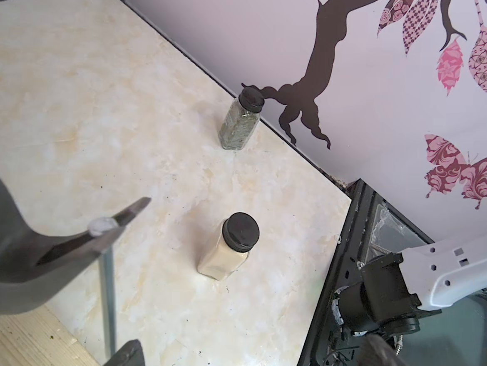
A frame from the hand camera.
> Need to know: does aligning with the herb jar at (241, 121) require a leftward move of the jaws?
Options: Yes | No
Yes
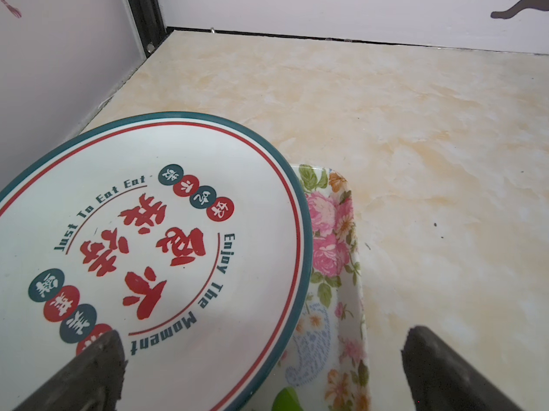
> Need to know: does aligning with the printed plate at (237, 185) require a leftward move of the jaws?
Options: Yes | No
Yes
